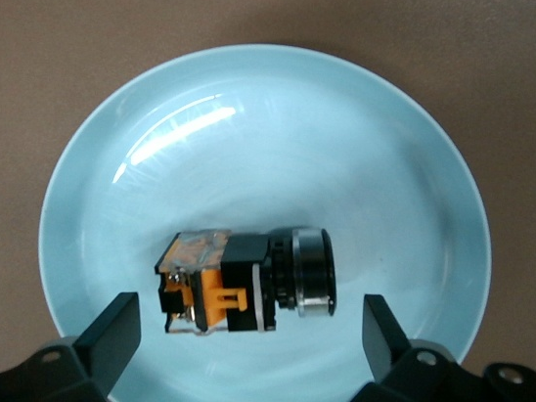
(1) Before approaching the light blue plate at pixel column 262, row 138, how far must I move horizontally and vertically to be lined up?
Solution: 5 millimeters to the right, then 76 millimeters up
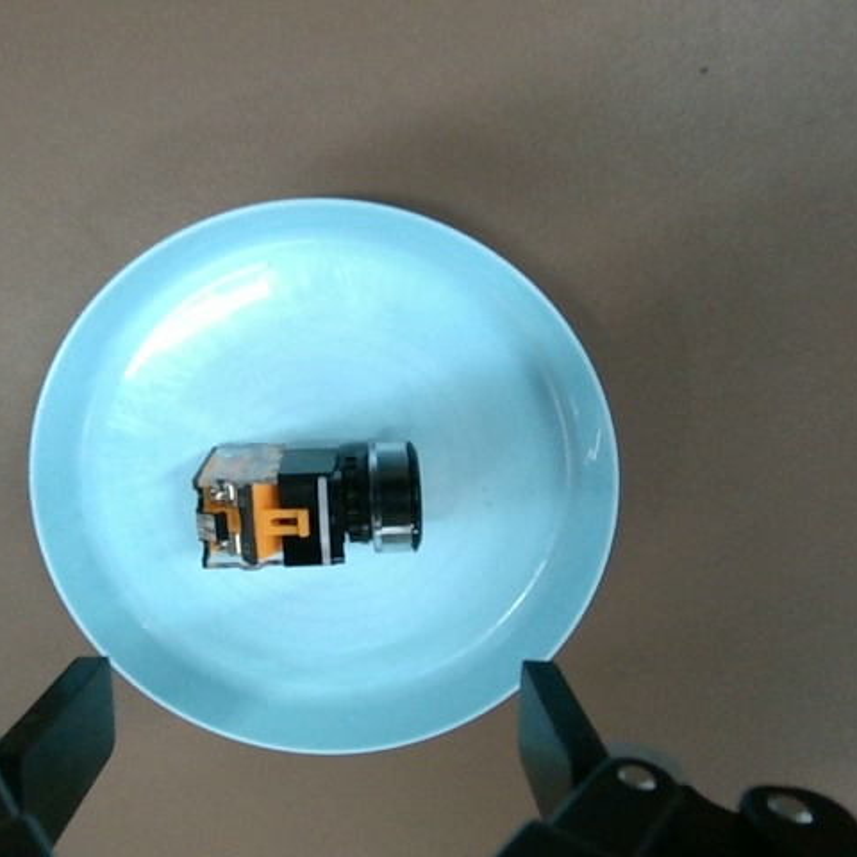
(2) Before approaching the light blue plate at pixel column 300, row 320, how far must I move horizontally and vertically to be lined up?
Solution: 8 millimeters to the left, then 93 millimeters up
